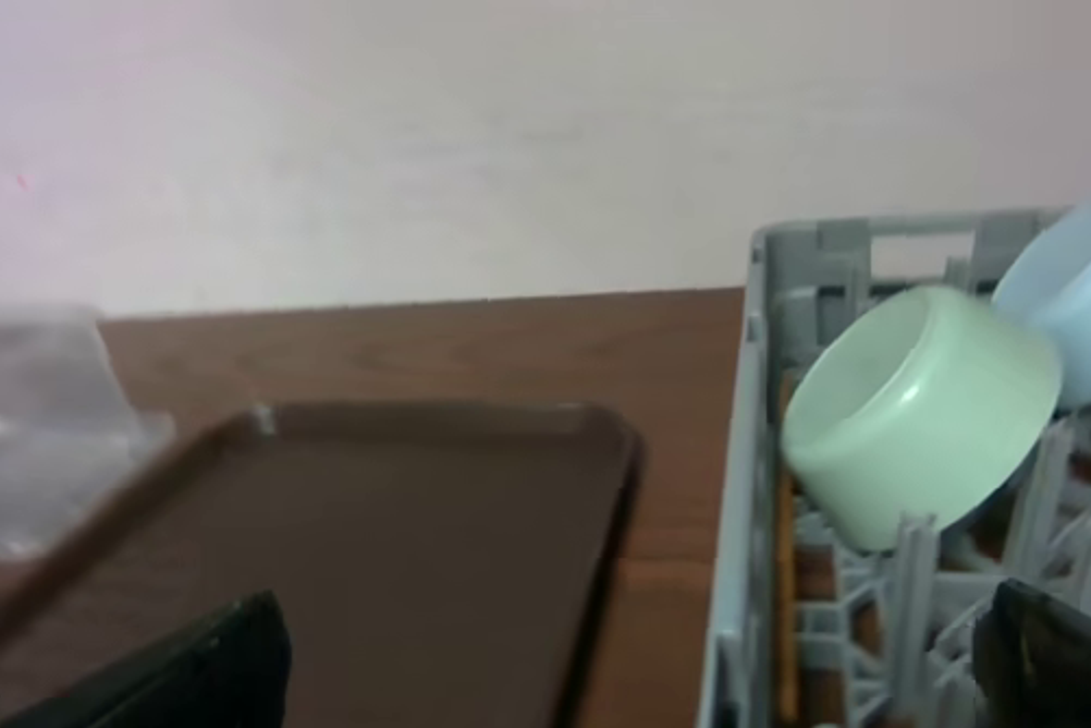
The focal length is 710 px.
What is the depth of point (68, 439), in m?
0.502
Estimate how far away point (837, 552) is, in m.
0.313
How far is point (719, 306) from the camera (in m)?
0.579
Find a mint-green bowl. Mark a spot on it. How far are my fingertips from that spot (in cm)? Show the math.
Where the fingertips would meet: at (619, 649), depth ≈ 9.5 cm
Mint-green bowl: at (924, 399), depth ≈ 25.0 cm
Forward = object depth - fingertip depth = 25.0 - 9.5 = 15.5 cm
Right of the fingertips ≈ 10.8 cm
Down from the fingertips ≈ -3.1 cm
Straight-line distance = sqrt(forward^2 + right^2 + down^2) = sqrt(15.5^2 + 10.8^2 + (-3.1)^2) = 19.1 cm
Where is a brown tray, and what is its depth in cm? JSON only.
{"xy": [417, 515], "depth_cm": 39.1}
